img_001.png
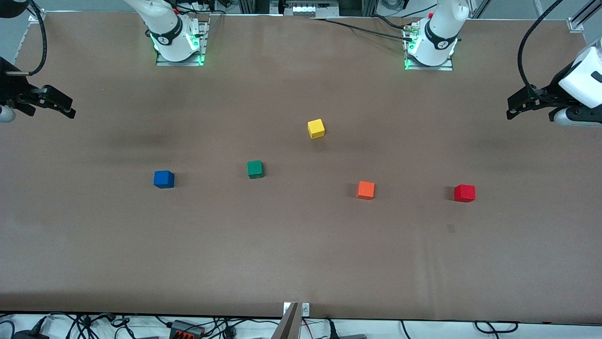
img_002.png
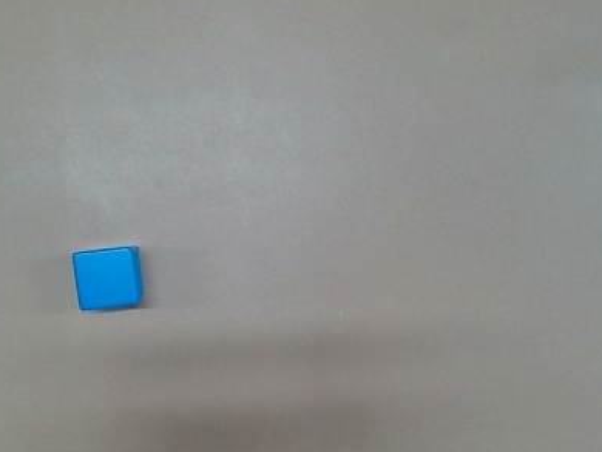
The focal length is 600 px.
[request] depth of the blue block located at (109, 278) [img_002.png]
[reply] I'd say 50.9 centimeters.
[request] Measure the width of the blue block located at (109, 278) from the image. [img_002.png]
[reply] Roughly 5.6 centimeters.
